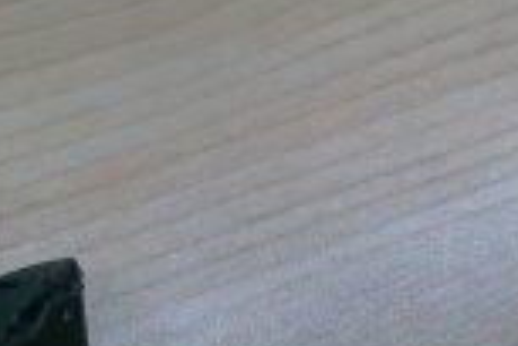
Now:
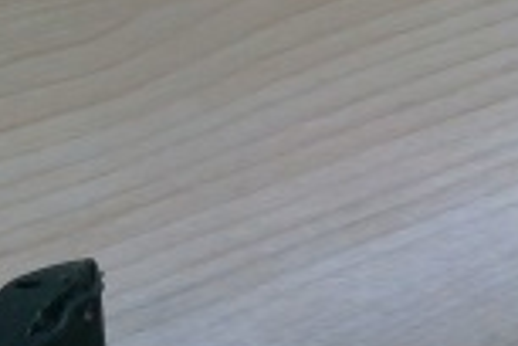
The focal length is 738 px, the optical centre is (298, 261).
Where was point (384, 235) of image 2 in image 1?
[469, 193]
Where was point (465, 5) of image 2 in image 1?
out of view
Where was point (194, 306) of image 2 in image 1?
[252, 270]
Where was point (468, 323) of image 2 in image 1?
out of view
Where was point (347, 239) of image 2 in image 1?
[427, 196]
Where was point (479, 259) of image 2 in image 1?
out of view
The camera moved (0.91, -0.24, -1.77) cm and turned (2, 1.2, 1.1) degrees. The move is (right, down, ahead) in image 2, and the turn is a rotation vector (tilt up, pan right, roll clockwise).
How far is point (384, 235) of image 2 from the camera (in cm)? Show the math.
In image 1: (469, 193)
Lens distortion: small
Without the rotation = (469, 193) rotated by (-2, -1.2, -1.1) degrees = (451, 216)
Parallax in x = 451 − 384 = 67 px
Pixels from centre = 451 − 298 = 153 px
Depth = (focal length × move right − pixels from centre × move ahead) ÷ parallax = (738 × 0.91 − 153 × (-1.77)) ÷ 67 = (671.58 − (-270.81)) ÷ 67 = 942.39 ÷ 67 = 14.1 cm
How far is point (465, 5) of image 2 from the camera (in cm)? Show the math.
In image 1: out of view, so can't triangulate
Depth by eye ≈ 16.9 cm
